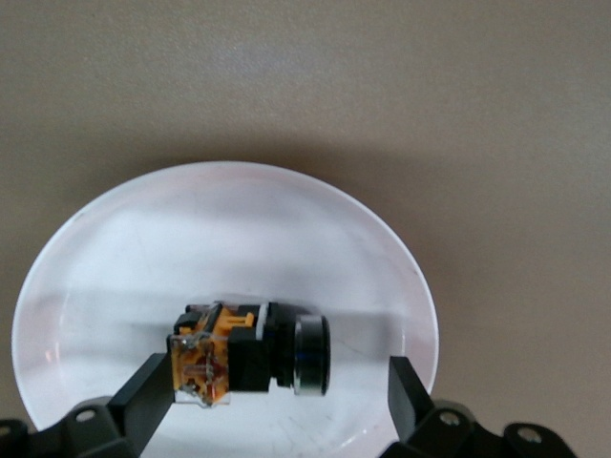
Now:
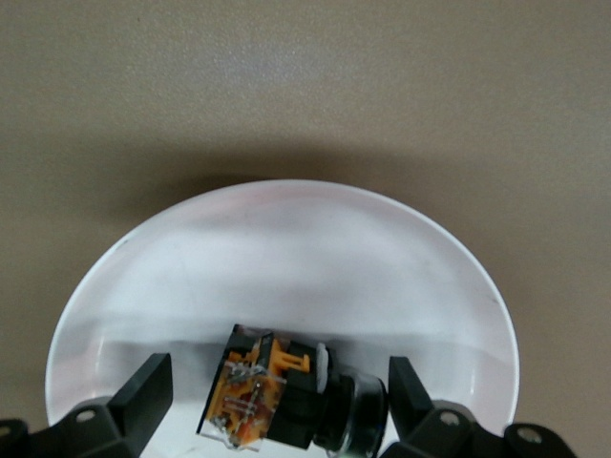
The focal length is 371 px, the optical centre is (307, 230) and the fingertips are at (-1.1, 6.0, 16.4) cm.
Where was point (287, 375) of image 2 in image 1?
[230, 332]
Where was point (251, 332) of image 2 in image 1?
[202, 307]
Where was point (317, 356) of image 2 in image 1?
[259, 311]
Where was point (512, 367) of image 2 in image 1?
[433, 333]
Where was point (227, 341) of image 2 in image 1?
[178, 318]
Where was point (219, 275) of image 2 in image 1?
[172, 248]
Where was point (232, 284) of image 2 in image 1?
[184, 257]
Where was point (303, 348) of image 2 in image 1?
[248, 308]
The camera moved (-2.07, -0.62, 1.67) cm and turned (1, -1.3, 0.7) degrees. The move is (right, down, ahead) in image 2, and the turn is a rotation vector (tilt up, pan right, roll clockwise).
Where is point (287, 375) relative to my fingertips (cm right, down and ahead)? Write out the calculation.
Match in image 1: (230, 332)
Lens distortion: small
Without the rotation = (230, 332) rotated by (-1, 1.3, -0.7) degrees = (240, 339)
Disparity in x = 240 - 287 = -47 px
Pixels from centre = 240 - 307 = -67 px
Depth = (focal length * move right - pixels from centre * move ahead) / disparity = (371 * (-2.07) - (-67) * 1.67) / (-47) = (-767.97 - (-111.89)) / (-47) = -656.08 / (-47) = 14.0 cm
Right of the camera = (x - centre x) * depth / focal length = (287 - 307) * 14.0 / 371 = -0.8 cm
Down from the camera = (y - centre y) * depth / focal length = (375 - 230) * 14.0 / 371 = 5.5 cm
Offset = (right, down, depth) - fingertips = (-0.8, 5.5, 14.0) - (-1.1, 6.0, 16.4) = (0.3, -0.5, -2.4) cm
Between the fingers? yes
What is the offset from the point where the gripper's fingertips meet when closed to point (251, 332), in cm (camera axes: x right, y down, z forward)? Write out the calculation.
Match in image 1: (202, 307)
Lens distortion: small
Without the rotation = (202, 307) rotated by (-1, 1.3, -0.7) degrees = (212, 315)
Disparity in x = 212 - 251 = -39 px
Pixels from centre = 212 - 307 = -95 px
Depth = (focal length * move right - pixels from centre * move ahead) / disparity = (371 * (-2.07) - (-95) * 1.67) / (-39) = (-767.97 - (-158.65)) / (-39) = -609.32 / (-39) = 15.6 cm
Right of the camera = (x - centre x) * depth / focal length = (251 - 307) * 15.6 / 371 = -2.4 cm
Down from the camera = (y - centre y) * depth / focal length = (332 - 230) * 15.6 / 371 = 4.3 cm
Offset = (right, down, depth) - fingertips = (-2.4, 4.3, 15.6) - (-1.1, 6.0, 16.4) = (-1.3, -1.7, -0.8) cm
Between the fingers? maybe
